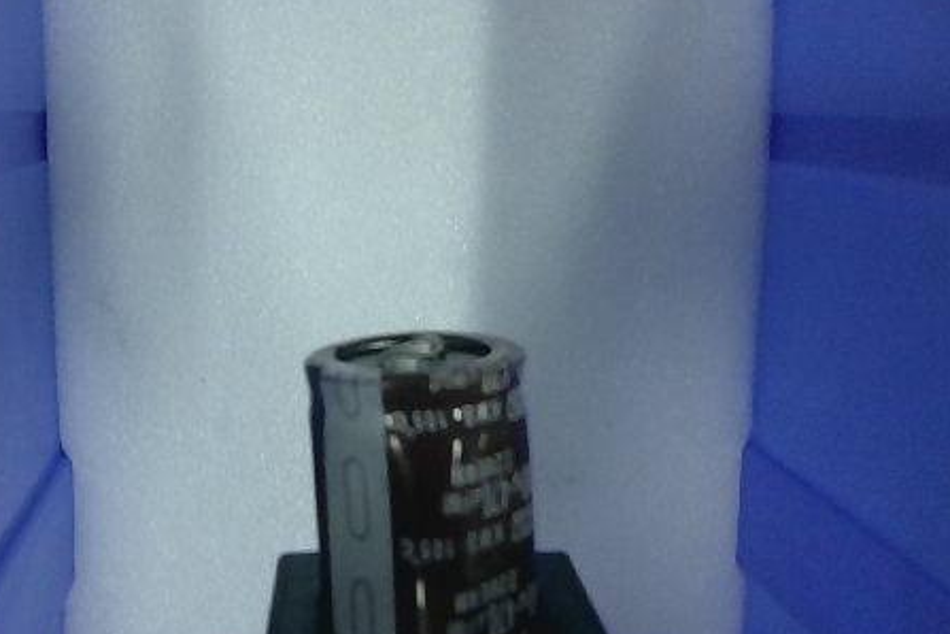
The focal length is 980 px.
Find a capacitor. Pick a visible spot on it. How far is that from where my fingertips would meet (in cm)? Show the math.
Where the fingertips would meet: pixel (423, 612), depth ≈ 16.0 cm
Capacitor: pixel (417, 413), depth ≈ 12.6 cm
Ahead = object depth − fingertip depth = 12.6 − 16.0 = -3.4 cm
Right of the fingertips ≈ -0.3 cm
Down from the fingertips ≈ -3.8 cm
Straight-line distance = √(ahead² + right² + down²) = √((-3.4)² + (-0.3)² + (-3.8)²) = 5.1 cm
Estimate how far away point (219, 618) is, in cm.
25.7
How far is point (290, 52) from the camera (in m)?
0.243
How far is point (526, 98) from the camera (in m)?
0.250
